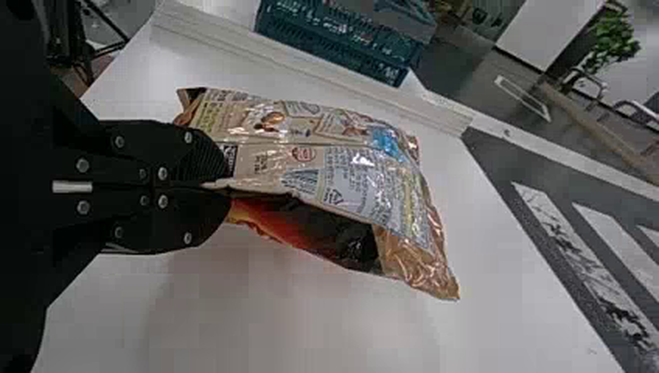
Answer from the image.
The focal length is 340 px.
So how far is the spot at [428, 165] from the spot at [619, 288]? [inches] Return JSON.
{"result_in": 97.5}
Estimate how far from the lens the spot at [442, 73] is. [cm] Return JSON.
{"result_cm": 456.8}
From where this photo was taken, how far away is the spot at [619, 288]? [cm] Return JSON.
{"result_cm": 219.1}
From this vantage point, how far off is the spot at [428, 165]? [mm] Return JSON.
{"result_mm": 547}
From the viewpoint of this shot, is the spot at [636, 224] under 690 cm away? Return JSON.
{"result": true}
